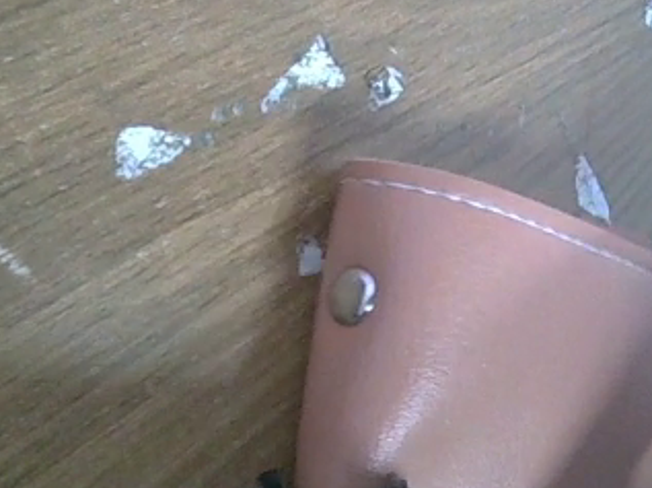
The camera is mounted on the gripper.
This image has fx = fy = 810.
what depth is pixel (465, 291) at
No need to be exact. ~9 centimeters
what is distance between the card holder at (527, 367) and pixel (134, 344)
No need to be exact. ~5 centimeters
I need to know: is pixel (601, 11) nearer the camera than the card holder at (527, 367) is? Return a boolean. False
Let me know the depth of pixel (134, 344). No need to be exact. ~9 centimeters
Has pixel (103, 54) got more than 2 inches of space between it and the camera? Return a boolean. True
